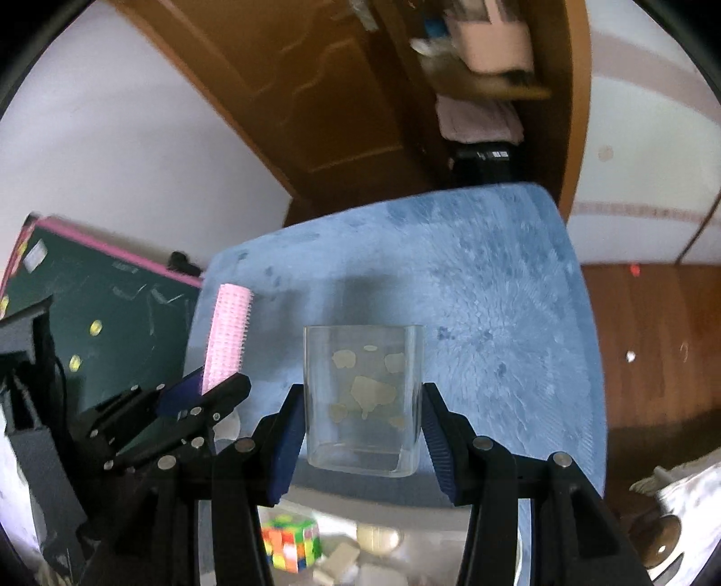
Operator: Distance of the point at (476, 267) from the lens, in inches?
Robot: approximately 12.1 inches
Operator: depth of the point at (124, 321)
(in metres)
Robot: approximately 0.471 metres
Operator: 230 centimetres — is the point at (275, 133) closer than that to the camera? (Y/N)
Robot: Y
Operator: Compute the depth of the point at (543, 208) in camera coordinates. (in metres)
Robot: approximately 0.297 metres
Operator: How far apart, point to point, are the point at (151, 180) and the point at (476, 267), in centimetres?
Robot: approximately 103.8 centimetres
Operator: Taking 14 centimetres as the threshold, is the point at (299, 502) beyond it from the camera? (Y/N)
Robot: Y
